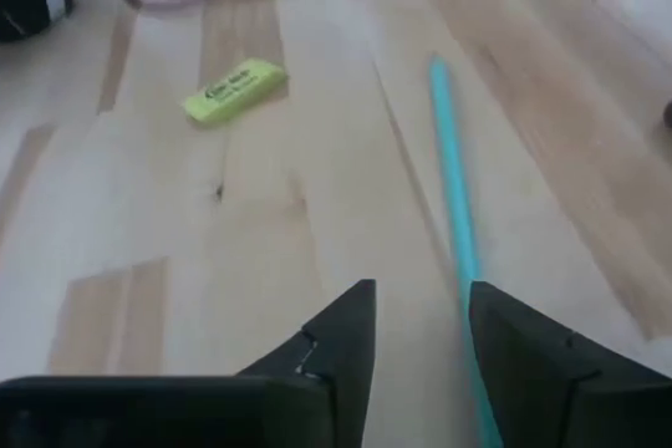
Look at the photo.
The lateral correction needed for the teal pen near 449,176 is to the right.
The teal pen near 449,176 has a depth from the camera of 6.0 in.
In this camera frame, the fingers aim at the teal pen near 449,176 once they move up.
